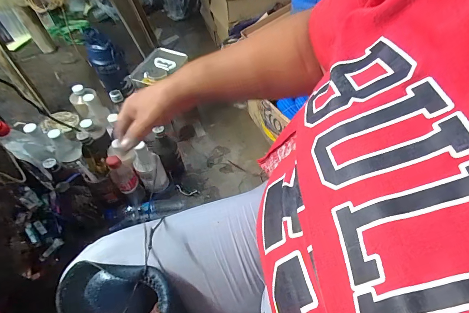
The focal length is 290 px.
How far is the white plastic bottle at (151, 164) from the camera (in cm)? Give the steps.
Edges: (136, 145), (163, 192)
True size: about 14.7 cm
Size in pixels = sqrt((163 - 136)^2 + (192 - 145)^2) = 54 px
Distance from the camera = focal length * true size / size in pixels = 290 * 14.7 / 54 = 78.9 cm
